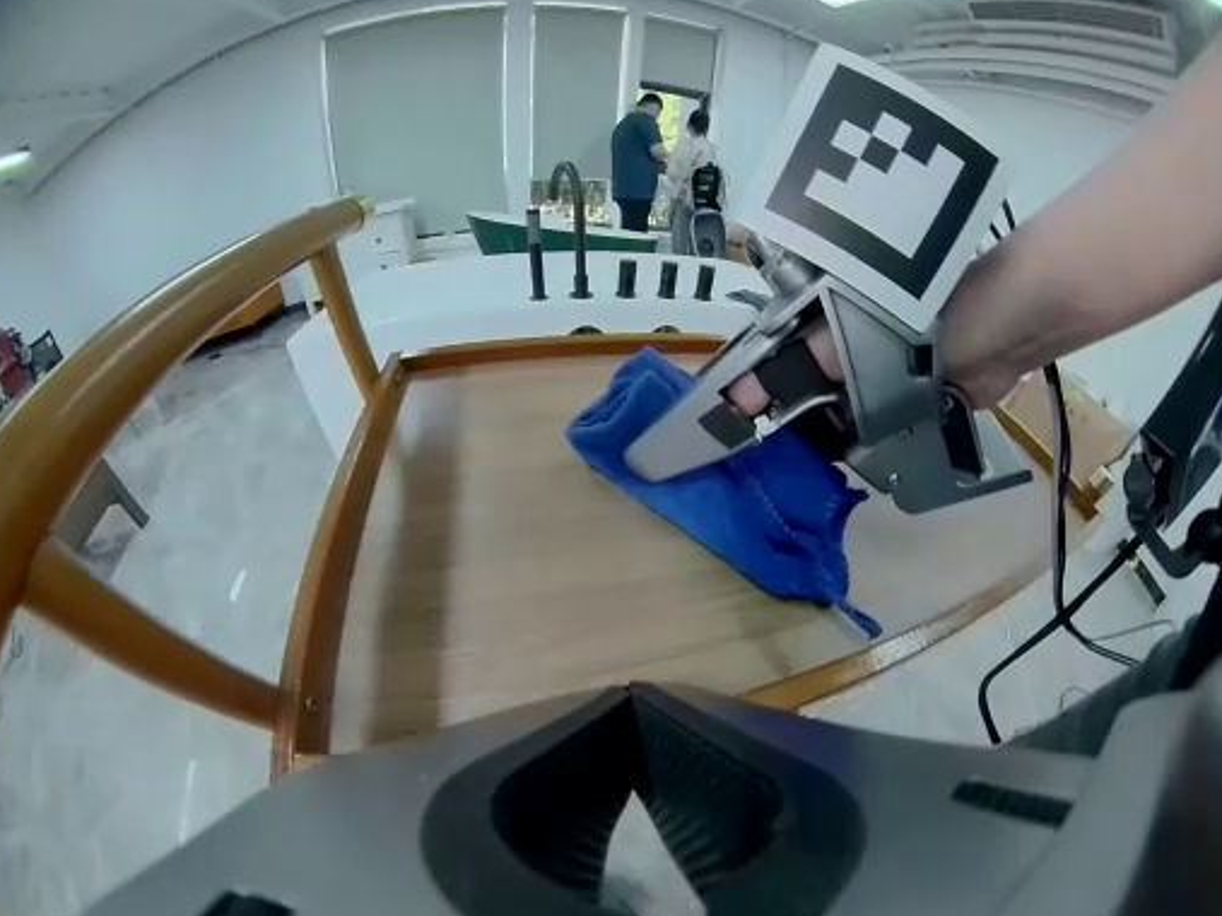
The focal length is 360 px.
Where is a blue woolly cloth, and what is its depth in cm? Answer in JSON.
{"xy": [770, 509], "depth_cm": 16.3}
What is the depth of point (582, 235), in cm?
67.9
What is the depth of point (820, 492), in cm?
15.7
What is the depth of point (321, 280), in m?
0.170
